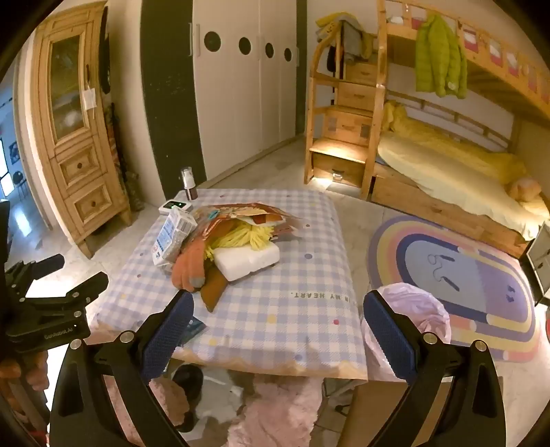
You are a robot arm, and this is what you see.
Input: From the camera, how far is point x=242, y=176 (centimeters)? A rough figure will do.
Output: 169 cm.
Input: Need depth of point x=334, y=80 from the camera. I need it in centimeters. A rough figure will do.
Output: 141 cm.
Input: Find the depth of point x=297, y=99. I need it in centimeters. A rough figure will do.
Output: 220 cm.
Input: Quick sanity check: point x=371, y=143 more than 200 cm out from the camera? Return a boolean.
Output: False
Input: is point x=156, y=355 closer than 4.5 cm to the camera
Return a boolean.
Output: False
